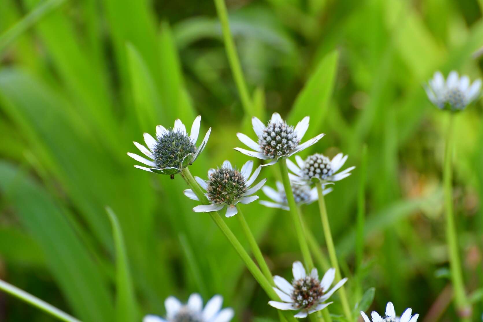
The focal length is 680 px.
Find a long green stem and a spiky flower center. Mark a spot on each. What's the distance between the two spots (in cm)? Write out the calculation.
Long green stem: pixel (254, 246), depth ≈ 15.9 cm
Spiky flower center: pixel (172, 149), depth ≈ 16.5 cm
Offset across the image ≈ 3.0 cm
Depth offset = 16.5 - 15.9 = 0.6 cm
Straight-line distance = √(offset across the image² + depth offset²) = √(3.0² + 0.6²) = 3.1 cm
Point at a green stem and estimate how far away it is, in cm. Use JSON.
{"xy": [295, 214], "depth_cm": 16.6}
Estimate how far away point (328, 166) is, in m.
0.18
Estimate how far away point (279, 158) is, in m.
0.17
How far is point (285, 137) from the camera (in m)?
0.17
